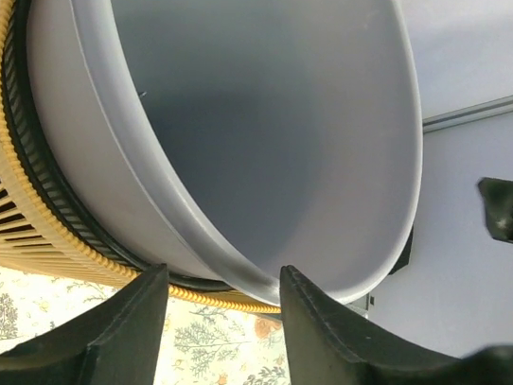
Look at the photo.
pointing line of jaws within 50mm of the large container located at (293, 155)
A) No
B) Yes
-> A)
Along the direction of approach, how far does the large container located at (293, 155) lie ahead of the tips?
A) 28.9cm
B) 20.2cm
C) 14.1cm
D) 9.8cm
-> C)
